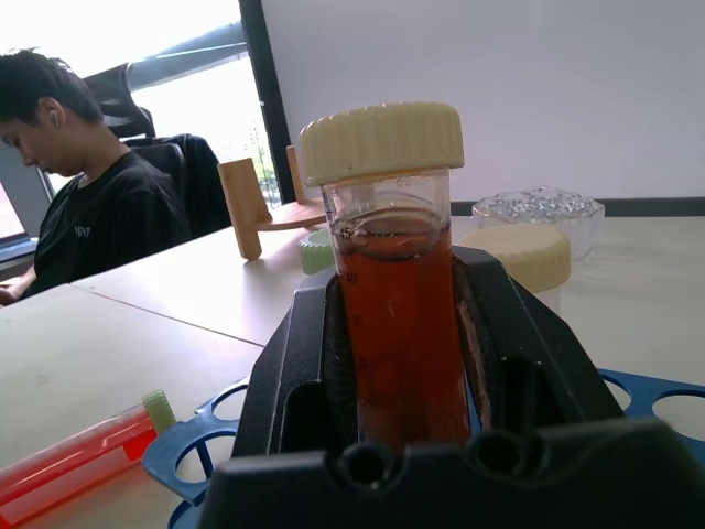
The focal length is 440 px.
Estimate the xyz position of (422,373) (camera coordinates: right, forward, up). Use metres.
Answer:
(0.015, 0.088, -0.022)

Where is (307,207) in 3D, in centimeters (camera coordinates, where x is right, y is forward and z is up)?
(-5.8, 65.0, 8.3)

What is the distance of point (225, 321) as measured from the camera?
415mm

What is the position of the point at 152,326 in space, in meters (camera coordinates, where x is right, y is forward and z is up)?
(-0.187, 0.415, -0.061)

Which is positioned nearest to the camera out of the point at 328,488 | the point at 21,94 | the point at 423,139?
the point at 328,488

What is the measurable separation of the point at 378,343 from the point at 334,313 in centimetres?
1.1

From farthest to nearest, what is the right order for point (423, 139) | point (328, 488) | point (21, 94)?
point (21, 94) → point (423, 139) → point (328, 488)

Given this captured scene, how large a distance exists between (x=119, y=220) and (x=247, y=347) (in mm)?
683

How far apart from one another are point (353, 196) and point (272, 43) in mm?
958

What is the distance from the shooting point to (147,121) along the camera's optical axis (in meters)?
1.073

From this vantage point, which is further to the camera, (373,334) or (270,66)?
(270,66)

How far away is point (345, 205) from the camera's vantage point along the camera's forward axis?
0.273ft

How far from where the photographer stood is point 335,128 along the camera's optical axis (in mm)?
77

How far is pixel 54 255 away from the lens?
37.58 inches

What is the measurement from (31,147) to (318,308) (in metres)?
1.089

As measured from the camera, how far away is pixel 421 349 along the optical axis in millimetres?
87

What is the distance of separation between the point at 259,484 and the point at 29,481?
0.676ft

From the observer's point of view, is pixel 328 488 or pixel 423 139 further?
pixel 423 139

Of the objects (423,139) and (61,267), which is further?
(61,267)

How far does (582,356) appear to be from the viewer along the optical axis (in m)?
0.066

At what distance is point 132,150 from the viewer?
1025mm

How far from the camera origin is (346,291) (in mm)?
88

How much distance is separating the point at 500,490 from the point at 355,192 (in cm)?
5.3
